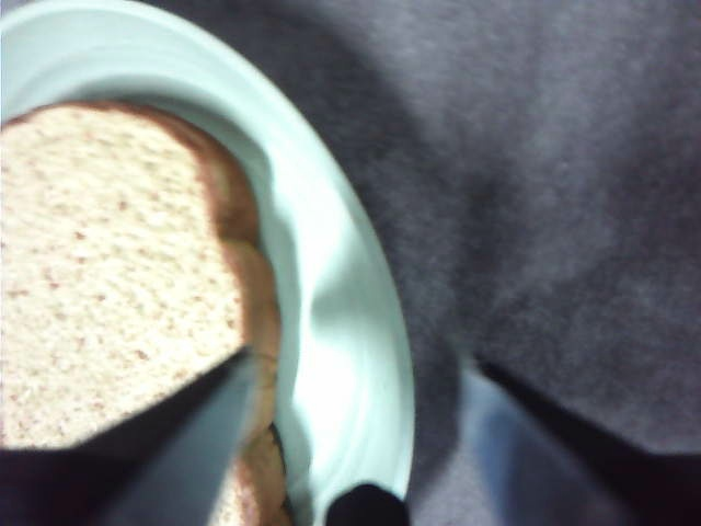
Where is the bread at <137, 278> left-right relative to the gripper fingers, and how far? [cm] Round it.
6 centimeters to the left.
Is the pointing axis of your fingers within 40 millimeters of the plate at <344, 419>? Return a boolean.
True
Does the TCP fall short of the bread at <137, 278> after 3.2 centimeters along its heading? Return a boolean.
False
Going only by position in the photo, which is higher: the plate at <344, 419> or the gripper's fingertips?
The gripper's fingertips.
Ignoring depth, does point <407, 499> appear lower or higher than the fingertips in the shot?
Lower.
